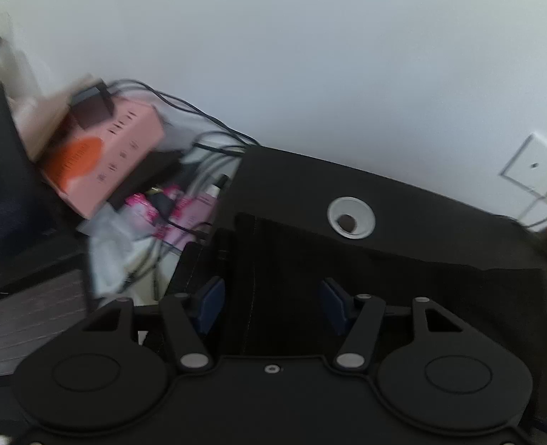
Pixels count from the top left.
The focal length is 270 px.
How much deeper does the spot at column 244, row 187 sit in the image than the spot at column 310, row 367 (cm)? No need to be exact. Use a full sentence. Relative to the spot at column 310, row 367, the spot at column 244, row 187 is further back by 26 centimeters.
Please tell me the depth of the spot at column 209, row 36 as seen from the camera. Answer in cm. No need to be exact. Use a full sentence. The distance between the lens and the spot at column 209, row 36 is 29 centimeters.
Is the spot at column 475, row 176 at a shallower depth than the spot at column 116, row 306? No
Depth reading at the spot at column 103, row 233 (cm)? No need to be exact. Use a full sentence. In camera coordinates, the spot at column 103, row 233 has a depth of 29 centimeters.
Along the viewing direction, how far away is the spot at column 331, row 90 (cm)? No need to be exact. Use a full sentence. Looking through the camera, the spot at column 331, row 90 is about 31 centimeters away.
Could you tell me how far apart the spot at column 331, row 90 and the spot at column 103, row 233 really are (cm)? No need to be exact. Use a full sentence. As the crow flies, the spot at column 331, row 90 to the spot at column 103, row 233 is 34 centimeters.
